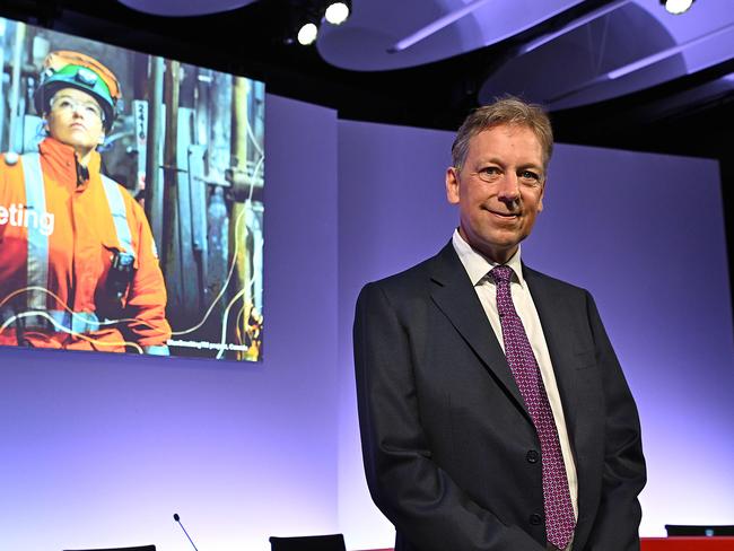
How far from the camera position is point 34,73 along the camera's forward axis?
192 inches

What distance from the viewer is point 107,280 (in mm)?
4879

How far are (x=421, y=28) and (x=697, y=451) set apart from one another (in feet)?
11.1

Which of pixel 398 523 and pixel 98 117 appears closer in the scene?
pixel 398 523

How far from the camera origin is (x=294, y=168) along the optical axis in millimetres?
5793

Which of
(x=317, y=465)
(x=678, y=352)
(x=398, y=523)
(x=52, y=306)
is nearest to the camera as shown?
(x=398, y=523)

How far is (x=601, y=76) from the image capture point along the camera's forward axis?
6.38 meters

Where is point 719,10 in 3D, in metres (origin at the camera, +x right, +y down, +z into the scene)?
(2.08, -1.56, 5.77)

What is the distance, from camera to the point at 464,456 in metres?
1.53

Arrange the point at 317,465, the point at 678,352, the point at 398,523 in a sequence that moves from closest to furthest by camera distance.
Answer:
the point at 398,523, the point at 317,465, the point at 678,352

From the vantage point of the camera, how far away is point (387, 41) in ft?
19.5

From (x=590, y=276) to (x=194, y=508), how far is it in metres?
3.11

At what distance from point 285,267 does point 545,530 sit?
4218 mm

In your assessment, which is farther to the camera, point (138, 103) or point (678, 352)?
point (678, 352)

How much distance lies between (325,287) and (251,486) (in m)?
1.22

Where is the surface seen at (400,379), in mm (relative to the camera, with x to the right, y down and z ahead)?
(54, 168, 1573)

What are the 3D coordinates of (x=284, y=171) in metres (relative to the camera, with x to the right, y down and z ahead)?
(-0.49, -0.61, 5.76)

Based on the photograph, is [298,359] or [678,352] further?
[678,352]

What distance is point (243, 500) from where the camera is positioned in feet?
17.3

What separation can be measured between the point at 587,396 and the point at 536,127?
0.47 meters

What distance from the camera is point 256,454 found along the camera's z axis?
5348mm

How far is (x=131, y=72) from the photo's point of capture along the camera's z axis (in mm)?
5188

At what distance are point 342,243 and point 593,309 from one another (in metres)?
4.36
